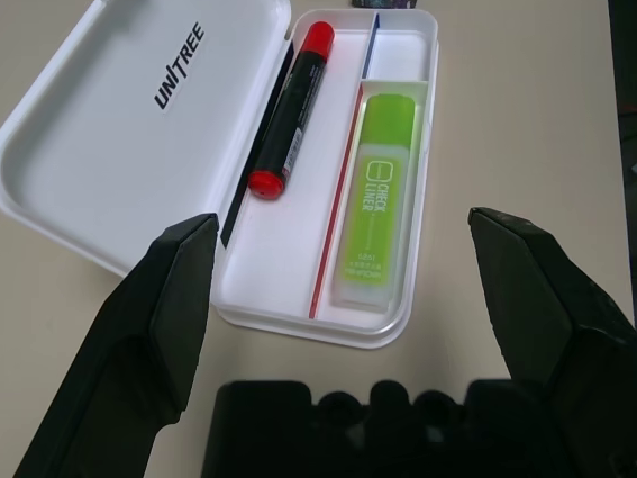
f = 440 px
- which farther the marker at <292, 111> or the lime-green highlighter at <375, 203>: marker
